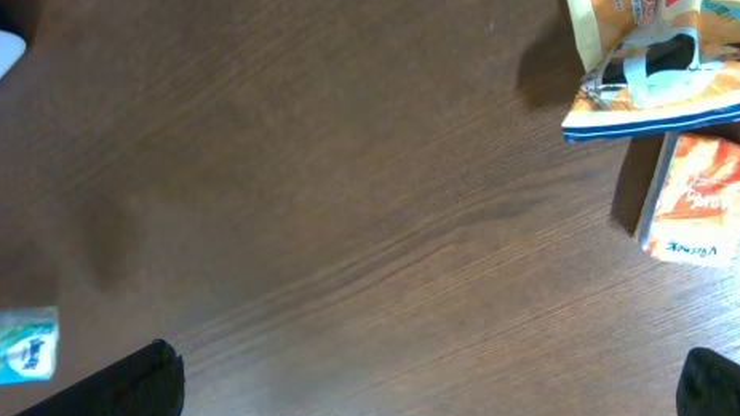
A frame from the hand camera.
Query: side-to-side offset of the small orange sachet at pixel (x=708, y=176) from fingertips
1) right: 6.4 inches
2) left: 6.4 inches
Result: 1
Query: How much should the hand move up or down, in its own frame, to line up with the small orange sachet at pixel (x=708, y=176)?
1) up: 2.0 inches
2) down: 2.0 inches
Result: 2
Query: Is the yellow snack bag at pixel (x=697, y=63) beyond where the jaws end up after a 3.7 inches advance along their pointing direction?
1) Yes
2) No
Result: 1
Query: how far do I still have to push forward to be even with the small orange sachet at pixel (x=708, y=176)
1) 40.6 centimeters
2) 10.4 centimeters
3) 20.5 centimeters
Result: 3
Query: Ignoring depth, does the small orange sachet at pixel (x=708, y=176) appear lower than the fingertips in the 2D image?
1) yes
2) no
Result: 2
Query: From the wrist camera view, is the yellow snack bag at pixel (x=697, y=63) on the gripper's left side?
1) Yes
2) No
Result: 2
